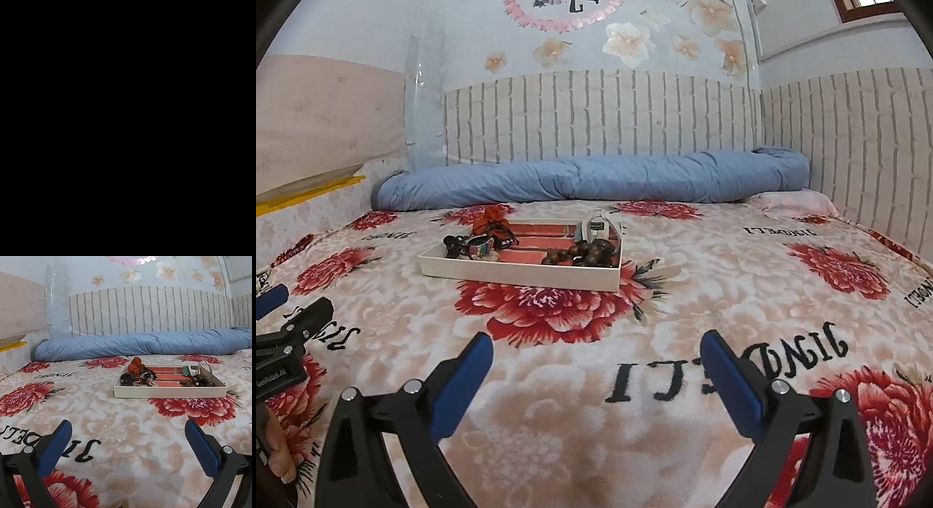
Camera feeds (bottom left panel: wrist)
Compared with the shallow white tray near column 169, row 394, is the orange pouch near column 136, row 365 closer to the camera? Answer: No.
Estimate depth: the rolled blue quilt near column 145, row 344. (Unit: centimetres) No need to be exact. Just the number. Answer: 90
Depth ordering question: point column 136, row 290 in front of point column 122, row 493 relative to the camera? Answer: No.
